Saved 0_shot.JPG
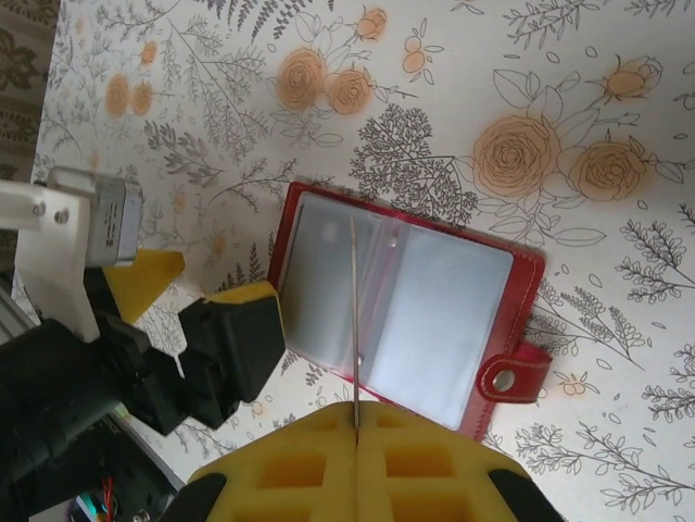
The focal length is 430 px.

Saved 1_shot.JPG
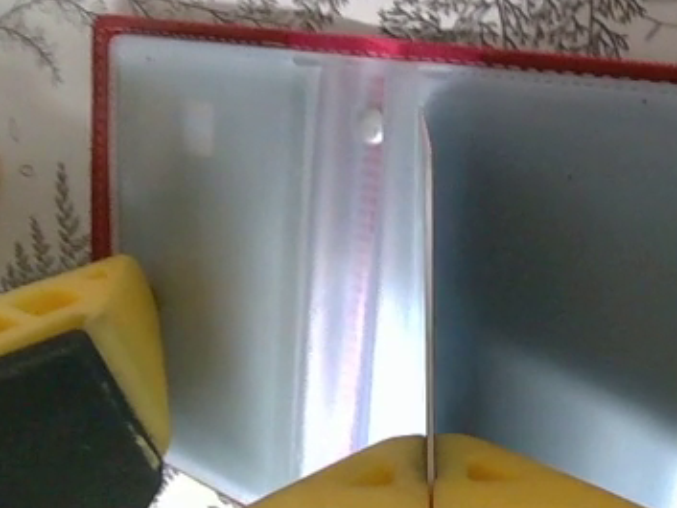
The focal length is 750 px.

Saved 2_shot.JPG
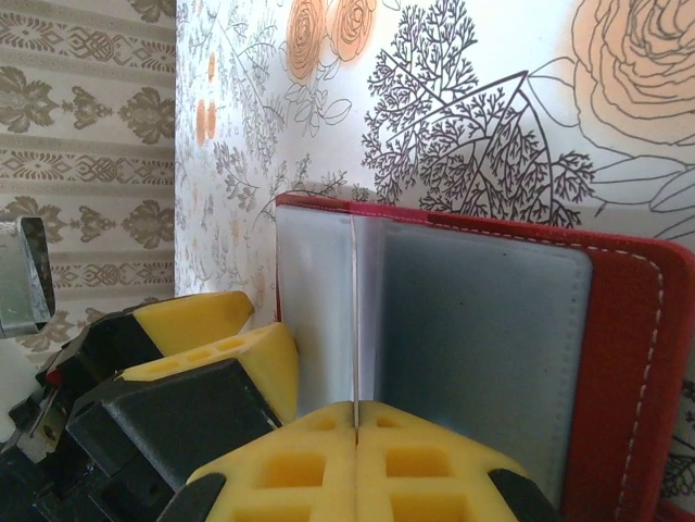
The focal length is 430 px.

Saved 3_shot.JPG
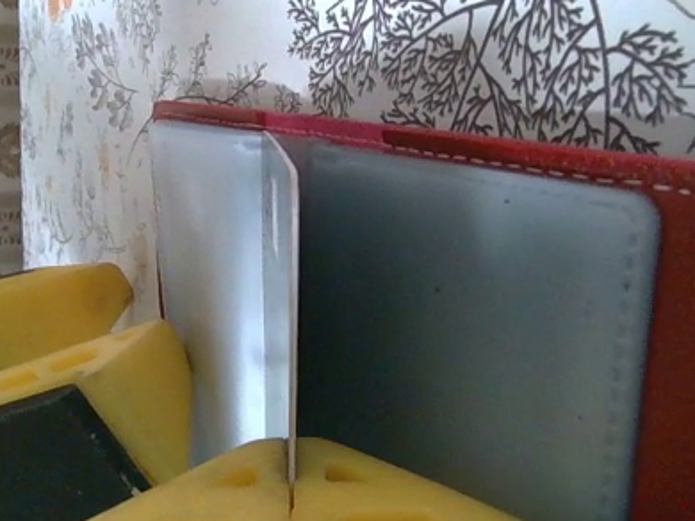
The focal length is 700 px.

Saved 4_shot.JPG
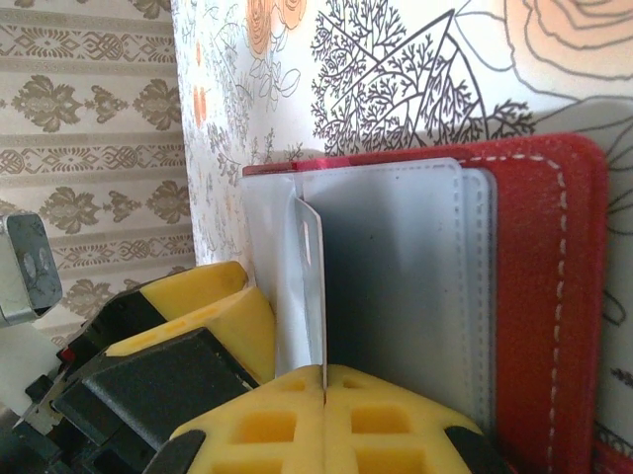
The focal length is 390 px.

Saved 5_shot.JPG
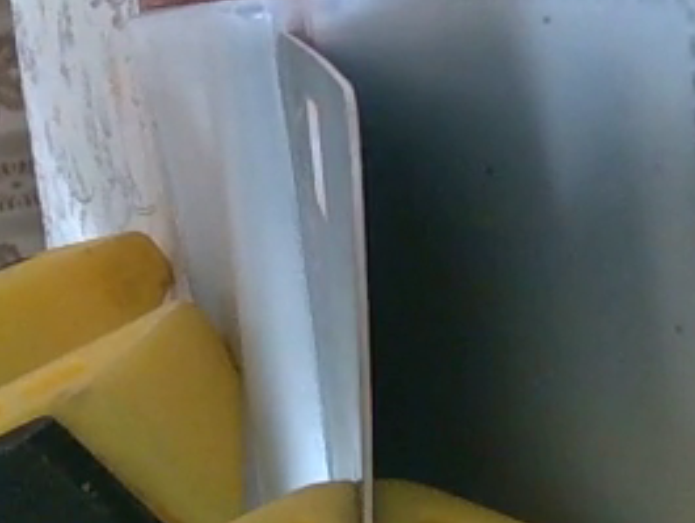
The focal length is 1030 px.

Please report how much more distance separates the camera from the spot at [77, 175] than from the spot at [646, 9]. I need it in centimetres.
Depth difference is 32.3cm.
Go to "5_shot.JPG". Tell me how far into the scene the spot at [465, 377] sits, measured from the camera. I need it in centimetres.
Maybe 9.9cm.
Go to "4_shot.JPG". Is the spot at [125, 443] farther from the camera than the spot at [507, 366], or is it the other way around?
The spot at [125, 443] is further away.
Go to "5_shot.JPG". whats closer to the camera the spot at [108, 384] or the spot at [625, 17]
The closer one is the spot at [625, 17].
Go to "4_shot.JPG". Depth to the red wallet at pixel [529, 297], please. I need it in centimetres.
It's 5.5cm away.
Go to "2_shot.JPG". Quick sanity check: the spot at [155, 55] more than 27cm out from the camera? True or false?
true
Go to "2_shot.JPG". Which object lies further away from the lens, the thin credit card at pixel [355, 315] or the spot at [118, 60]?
The spot at [118, 60], by depth.
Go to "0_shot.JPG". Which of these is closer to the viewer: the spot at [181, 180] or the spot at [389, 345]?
It looks like the spot at [389, 345] is nearer.
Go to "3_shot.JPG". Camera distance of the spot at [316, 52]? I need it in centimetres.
Roughly 12.2cm.
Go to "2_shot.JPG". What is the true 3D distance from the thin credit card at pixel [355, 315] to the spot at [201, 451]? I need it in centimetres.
approx 6.5cm
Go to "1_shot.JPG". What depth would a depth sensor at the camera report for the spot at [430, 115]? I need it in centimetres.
Its depth is about 11.9cm.
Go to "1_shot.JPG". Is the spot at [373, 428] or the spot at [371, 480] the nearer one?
Pretty sure it's the spot at [371, 480].
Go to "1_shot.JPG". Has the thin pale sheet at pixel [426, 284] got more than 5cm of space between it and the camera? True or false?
true
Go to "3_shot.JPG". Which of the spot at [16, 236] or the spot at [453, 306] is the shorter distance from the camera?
Closer: the spot at [453, 306]
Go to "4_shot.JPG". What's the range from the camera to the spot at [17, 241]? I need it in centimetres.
15.1cm.
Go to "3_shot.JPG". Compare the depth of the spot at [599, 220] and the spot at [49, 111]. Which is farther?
The spot at [49, 111] is farther.
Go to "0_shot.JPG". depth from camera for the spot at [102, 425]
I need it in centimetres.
Somewhere near 38.4cm.
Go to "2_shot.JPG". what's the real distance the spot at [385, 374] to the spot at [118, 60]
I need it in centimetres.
That's roughly 55.2cm.
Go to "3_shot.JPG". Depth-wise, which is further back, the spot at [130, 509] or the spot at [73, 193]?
That's the spot at [73, 193].
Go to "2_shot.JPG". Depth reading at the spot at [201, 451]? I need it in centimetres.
It's about 12.9cm away.
